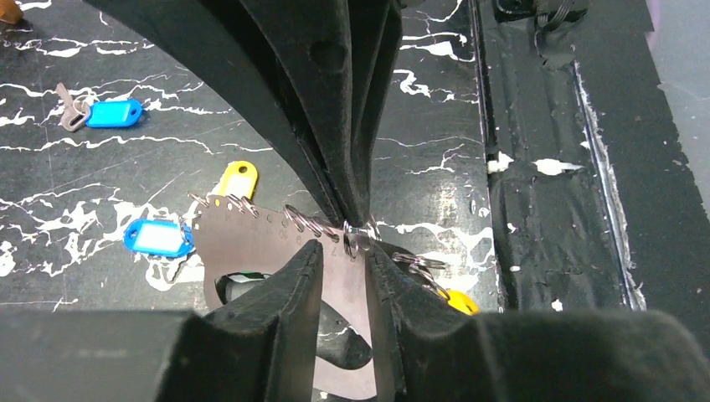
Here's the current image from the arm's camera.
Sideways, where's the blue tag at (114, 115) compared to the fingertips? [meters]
0.173 meters left
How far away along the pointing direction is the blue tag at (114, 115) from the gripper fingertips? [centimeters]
14.1 centimeters
